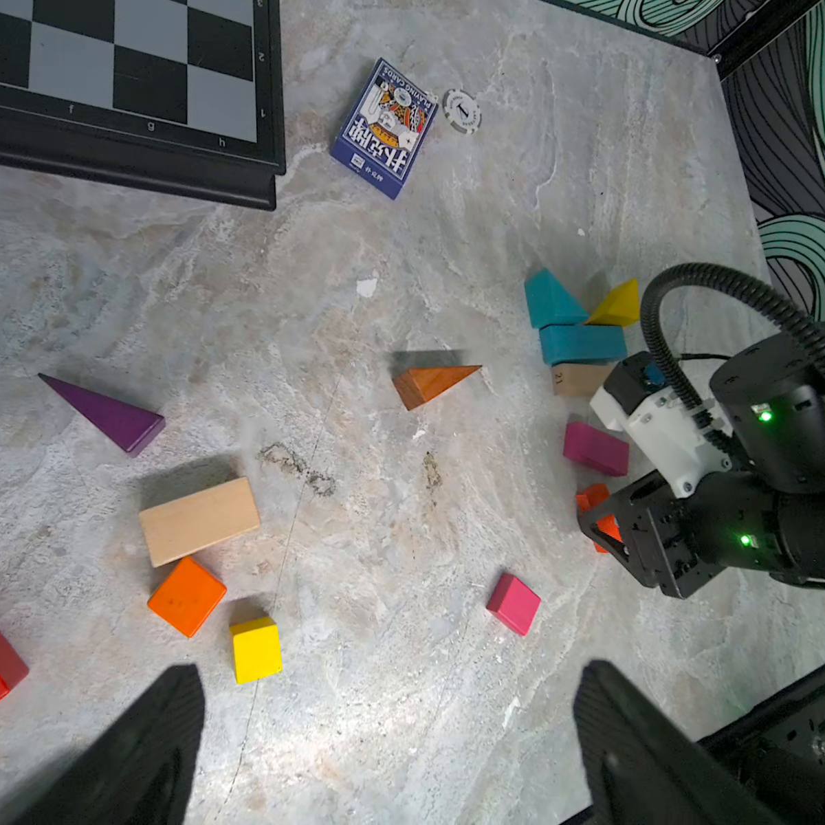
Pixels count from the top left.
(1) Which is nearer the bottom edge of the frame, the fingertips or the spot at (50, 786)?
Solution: the spot at (50, 786)
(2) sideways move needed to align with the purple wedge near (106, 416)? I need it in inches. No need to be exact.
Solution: left by 6
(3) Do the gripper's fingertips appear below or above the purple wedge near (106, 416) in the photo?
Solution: below
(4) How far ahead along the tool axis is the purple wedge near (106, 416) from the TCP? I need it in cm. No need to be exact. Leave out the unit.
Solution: 16
